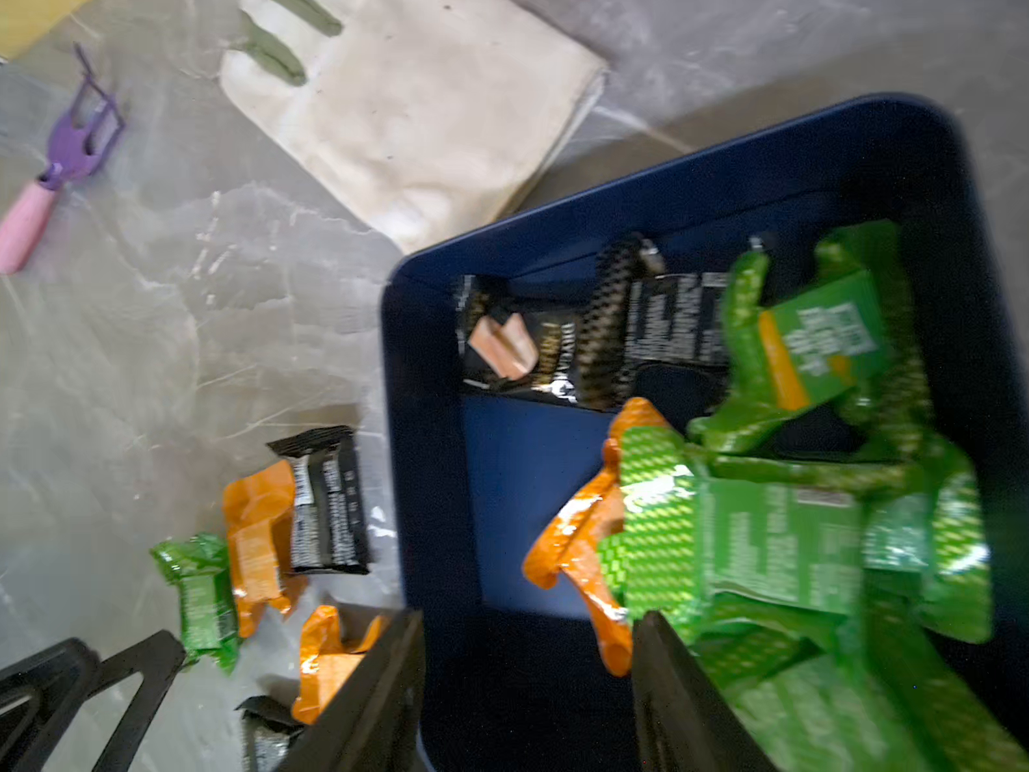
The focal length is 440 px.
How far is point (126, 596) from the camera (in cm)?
34.2
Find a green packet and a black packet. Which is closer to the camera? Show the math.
Green packet: at (192, 562), depth: about 27.7 cm
Black packet: at (327, 532), depth: about 24.1 cm
Compare the depths: 24.1 < 27.7
Answer: black packet
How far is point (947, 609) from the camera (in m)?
0.126
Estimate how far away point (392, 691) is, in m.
0.075
